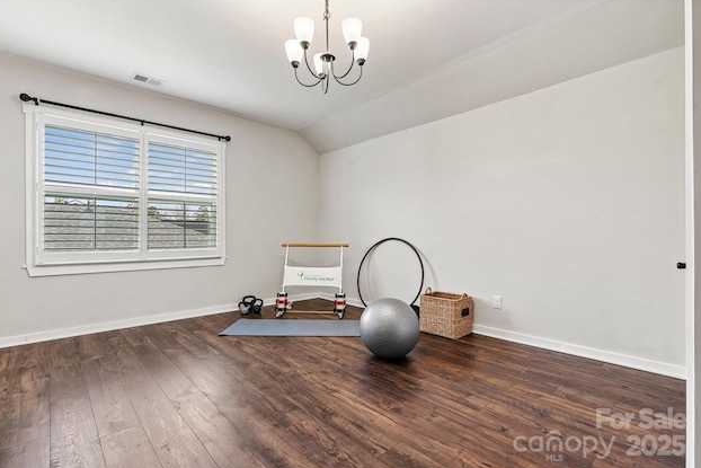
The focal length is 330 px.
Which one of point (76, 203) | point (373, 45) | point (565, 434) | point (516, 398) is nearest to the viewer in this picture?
point (565, 434)

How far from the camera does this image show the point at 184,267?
409 cm

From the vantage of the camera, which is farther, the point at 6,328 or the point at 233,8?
the point at 6,328

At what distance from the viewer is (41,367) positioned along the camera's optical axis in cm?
257

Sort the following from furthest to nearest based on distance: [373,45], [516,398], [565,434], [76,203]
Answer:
[76,203]
[373,45]
[516,398]
[565,434]

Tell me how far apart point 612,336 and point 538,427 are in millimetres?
1429

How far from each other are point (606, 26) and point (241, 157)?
13.2 feet

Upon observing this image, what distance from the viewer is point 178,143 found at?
13.3 feet

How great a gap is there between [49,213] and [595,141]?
5.00 metres

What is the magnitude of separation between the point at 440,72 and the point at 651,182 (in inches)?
78.6

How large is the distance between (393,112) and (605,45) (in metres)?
2.06

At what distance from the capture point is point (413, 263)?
13.4 ft

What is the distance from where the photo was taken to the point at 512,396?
212cm

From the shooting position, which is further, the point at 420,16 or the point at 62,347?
the point at 62,347

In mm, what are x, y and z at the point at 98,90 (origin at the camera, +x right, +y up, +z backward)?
(-2651, 1508, -3501)

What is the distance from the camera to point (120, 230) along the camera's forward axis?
365 cm

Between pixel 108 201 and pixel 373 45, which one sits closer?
pixel 373 45

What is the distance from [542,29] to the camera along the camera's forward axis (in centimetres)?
256

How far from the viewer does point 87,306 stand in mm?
3441

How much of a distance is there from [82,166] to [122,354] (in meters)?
1.98

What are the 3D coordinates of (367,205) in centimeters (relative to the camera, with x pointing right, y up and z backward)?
(25, 40, -467)

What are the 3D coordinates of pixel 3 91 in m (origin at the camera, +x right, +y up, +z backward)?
(-3.16, 1.30, -3.03)

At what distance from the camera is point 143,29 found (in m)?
2.60
